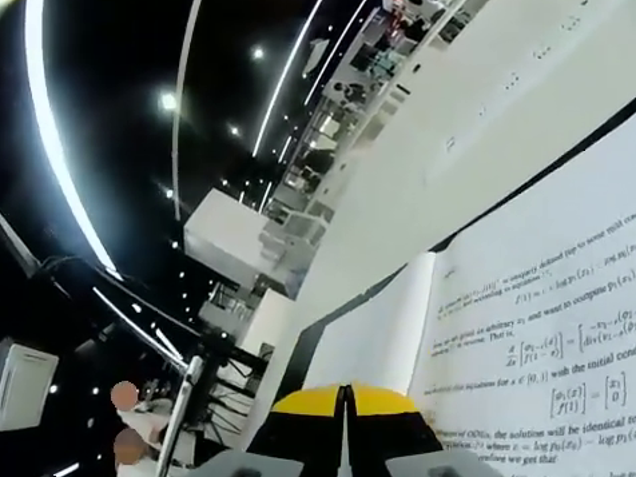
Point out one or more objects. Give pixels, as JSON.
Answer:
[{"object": "printed page", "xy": [596, 340]}]

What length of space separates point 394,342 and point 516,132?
0.150 m

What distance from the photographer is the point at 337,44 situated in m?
4.472

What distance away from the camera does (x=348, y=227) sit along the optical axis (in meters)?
0.490

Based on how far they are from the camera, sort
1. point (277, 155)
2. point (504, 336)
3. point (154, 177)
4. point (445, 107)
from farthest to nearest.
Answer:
point (277, 155), point (154, 177), point (445, 107), point (504, 336)

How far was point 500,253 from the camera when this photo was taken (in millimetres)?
95

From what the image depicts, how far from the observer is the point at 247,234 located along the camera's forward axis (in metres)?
4.481

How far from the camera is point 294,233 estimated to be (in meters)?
3.493

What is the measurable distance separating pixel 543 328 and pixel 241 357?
0.640 meters

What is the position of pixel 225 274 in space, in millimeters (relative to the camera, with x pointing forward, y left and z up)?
(4665, 1606, -597)

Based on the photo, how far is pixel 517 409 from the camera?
0.052 meters

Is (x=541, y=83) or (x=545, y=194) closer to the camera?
(x=545, y=194)

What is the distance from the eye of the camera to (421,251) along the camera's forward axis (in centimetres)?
18.6

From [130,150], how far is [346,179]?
2507 millimetres

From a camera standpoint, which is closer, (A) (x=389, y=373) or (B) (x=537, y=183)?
(B) (x=537, y=183)

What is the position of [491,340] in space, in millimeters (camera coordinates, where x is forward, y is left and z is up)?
(77, -58, -33)

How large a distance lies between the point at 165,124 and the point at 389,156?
3.356 metres

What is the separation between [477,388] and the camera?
7.0 cm
